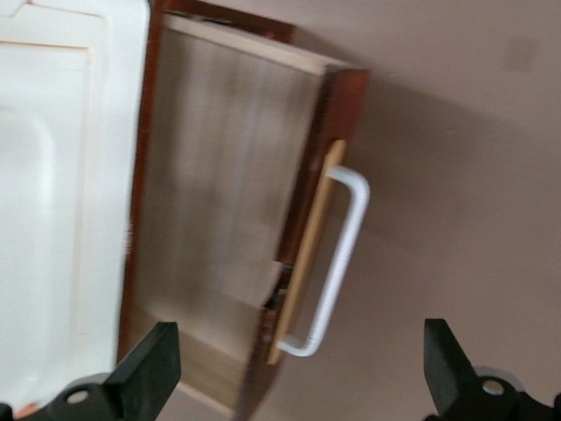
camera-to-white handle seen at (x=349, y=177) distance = 0.31 meters
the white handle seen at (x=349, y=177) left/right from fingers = 0.03 meters right
